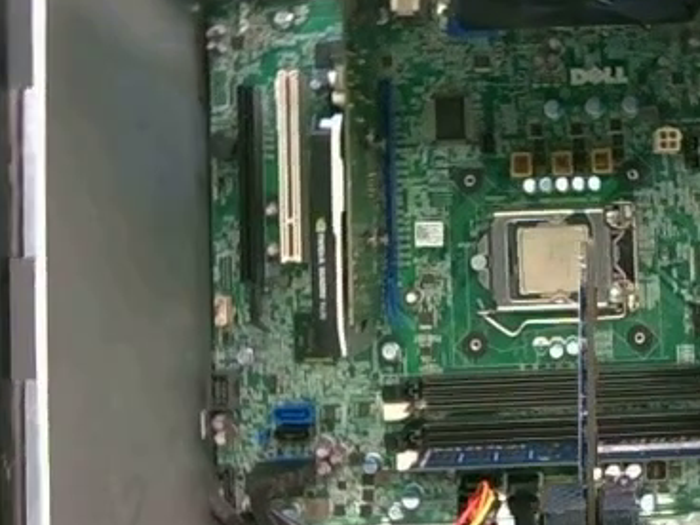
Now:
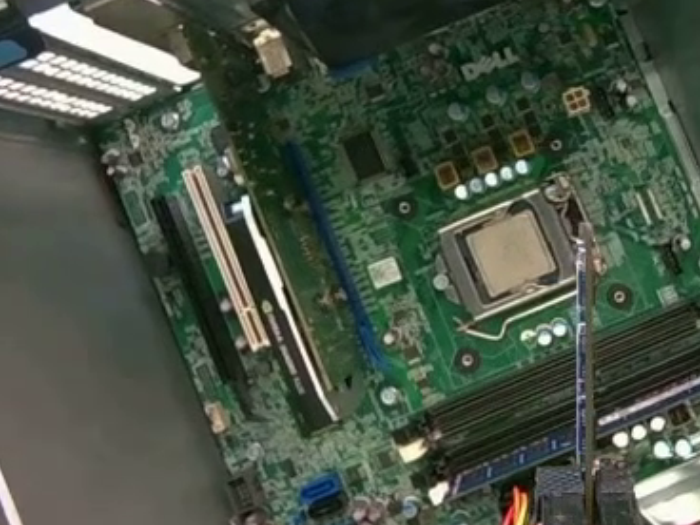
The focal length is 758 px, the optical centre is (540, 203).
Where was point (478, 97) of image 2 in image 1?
[576, 103]
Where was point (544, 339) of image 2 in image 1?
[556, 352]
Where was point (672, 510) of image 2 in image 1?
out of view
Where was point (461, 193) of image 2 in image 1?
[528, 186]
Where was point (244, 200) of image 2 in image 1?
[335, 119]
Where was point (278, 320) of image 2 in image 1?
[326, 242]
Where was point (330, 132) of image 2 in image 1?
[426, 84]
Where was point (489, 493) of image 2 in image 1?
[451, 478]
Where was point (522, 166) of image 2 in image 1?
[594, 182]
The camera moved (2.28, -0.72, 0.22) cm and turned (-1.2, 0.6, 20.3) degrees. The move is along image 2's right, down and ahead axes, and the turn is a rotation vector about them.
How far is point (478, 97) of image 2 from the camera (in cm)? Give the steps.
Match in image 1: (576, 103)
Lens distortion: small
With the camera's turn undone = (576, 103) rotated by (1.2, -0.6, -20.3) degrees = (528, 82)
Parallax in x = 528 - 478 = 50 px
Pixels from centre = 528 - 540 = -12 px
Depth = (focal length * move right - pixels from centre * move ahead) / parallax = (758 * 2.28 - (-12) * 0.22) / 50 = (1728.24 - (-2.64)) / 50 = 1730.88 / 50 = 34.6 cm
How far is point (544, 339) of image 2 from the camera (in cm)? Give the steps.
Match in image 1: (556, 352)
Lens distortion: small
With the camera's turn undone = (556, 352) rotated by (1.2, -0.6, -20.3) degrees = (596, 322)
Parallax in x = 596 - 544 = 52 px
Pixels from centre = 596 - 540 = 56 px
Depth = (focal length * move right - pixels from centre * move ahead) / parallax = (758 * 2.28 - 56 * 0.22) / 52 = (1728.24 - 12.32) / 52 = 1715.92 / 52 = 33.0 cm
